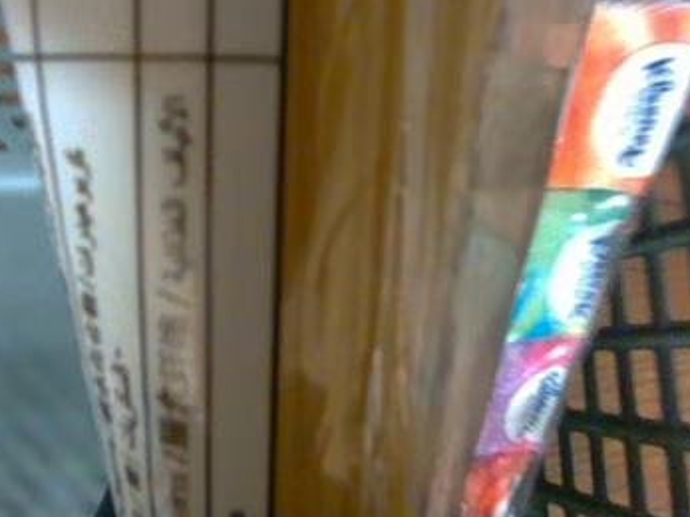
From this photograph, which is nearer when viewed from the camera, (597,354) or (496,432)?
(496,432)

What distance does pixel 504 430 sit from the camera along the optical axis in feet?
0.757

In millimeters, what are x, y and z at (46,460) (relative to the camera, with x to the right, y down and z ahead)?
(-146, 99, 303)

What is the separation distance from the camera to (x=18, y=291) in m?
0.312

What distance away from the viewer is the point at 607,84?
181 millimetres

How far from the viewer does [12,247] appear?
1.031 ft

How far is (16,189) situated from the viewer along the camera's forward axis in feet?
1.045

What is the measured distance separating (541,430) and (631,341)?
5.6cm

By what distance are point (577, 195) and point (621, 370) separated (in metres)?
0.109

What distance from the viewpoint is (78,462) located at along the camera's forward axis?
30.5 centimetres

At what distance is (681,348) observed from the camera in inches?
9.48

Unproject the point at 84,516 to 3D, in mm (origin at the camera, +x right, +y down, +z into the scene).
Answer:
(-126, 125, 302)

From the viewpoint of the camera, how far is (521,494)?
0.828 feet

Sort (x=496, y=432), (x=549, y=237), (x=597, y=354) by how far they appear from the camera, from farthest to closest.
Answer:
(x=597, y=354) > (x=496, y=432) > (x=549, y=237)

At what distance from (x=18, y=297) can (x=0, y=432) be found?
0.219 feet

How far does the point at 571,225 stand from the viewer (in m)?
0.196

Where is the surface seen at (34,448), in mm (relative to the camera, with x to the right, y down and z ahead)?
(-152, 93, 302)

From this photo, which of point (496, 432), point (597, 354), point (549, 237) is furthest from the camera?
point (597, 354)

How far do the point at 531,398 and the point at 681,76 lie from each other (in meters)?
0.109

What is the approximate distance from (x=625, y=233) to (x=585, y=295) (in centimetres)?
2.2

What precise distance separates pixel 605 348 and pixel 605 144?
11.8cm
